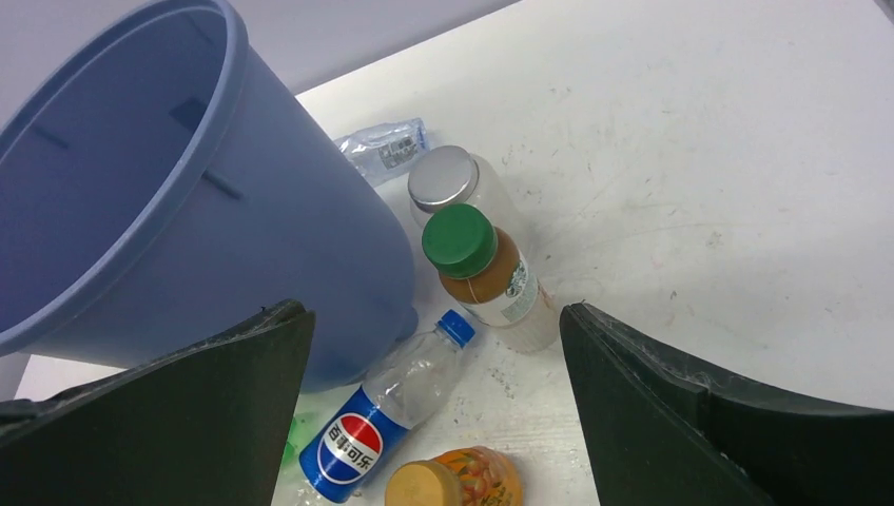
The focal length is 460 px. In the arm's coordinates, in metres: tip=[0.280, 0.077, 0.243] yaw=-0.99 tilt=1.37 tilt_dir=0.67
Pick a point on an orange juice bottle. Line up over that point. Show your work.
Orange juice bottle: pixel (470, 477)
Going straight down, the gripper lands at: (572, 411)
Gap right in the image ≈ -0.052 m
Gap up in the image ≈ -0.046 m
Image right, in the arm's axes = (cos(yaw), sin(yaw)) = (cos(-0.99), sin(-0.99)) = (0.549, -0.836)
Image up, in the arm's axes = (-sin(yaw), cos(yaw)) = (0.836, 0.549)
Move = gap right × image right + gap up × image up = -0.052 × (0.549, -0.836) + (-0.046) × (0.836, 0.549) = (-0.067, 0.018) m
New position = tip + move = (0.280, 0.077) + (-0.067, 0.018) = (0.213, 0.095) m
Distance to move = √((-0.067)² + 0.018²) = 0.069 m
Lined up to begin with (within 0.02 m)? 0.069 ≥ 0.02, so no
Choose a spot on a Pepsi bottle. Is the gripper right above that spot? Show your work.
Pepsi bottle: pixel (402, 394)
Going straight down, the gripper lands at: (572, 411)
Gap right in the image ≈ -0.122 m
Gap up in the image ≈ 0.014 m
Image right, in the arm's axes = (cos(yaw), sin(yaw)) = (cos(-0.99), sin(-0.99)) = (0.549, -0.836)
Image up, in the arm's axes = (-sin(yaw), cos(yaw)) = (0.836, 0.549)
Move = gap right × image right + gap up × image up = -0.122 × (0.549, -0.836) + 0.014 × (0.836, 0.549) = (-0.055, 0.110) m
New position = tip + move = (0.280, 0.077) + (-0.055, 0.110) = (0.225, 0.187) m
Distance to move = √((-0.055)² + 0.110²) = 0.123 m
Lined up (within 0.02 m)? 0.123 ≥ 0.02, so no
